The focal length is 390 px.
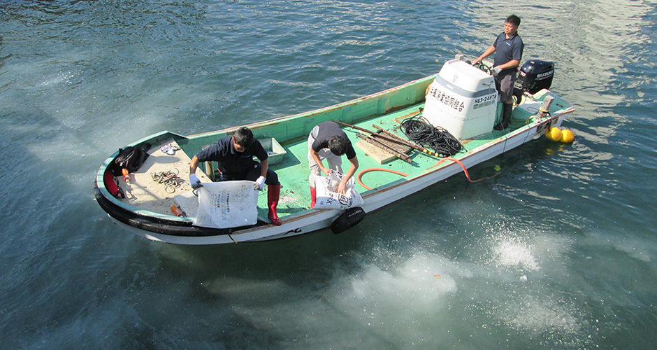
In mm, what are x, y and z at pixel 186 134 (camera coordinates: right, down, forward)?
(-3537, -1017, 9594)

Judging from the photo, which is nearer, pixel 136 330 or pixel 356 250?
pixel 136 330

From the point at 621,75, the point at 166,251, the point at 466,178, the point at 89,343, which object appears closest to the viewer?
the point at 89,343

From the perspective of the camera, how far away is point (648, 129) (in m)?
9.90

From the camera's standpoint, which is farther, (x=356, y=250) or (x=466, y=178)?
(x=466, y=178)

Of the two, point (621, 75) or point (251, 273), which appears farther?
point (621, 75)

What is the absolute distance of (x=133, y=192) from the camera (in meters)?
5.89

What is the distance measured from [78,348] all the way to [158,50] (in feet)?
35.6

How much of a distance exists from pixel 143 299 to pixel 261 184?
2.66 meters

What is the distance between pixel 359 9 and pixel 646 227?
45.5ft

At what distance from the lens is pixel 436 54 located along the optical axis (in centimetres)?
1378

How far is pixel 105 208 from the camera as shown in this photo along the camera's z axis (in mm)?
5504

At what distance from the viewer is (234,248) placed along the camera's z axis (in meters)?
6.48

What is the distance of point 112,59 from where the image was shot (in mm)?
12711

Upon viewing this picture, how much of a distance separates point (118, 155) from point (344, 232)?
4.01 metres

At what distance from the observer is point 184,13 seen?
53.3 feet

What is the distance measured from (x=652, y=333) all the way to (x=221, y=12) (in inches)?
674

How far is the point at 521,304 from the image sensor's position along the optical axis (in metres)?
5.89

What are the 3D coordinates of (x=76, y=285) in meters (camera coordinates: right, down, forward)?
(-3.93, 1.73, 6.02)

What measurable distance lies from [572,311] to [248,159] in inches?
210

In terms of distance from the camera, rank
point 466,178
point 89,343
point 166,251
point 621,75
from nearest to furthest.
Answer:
point 89,343 → point 166,251 → point 466,178 → point 621,75

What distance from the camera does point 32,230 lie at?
22.6ft

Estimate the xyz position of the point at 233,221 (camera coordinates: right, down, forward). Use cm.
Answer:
(-131, 64, 535)
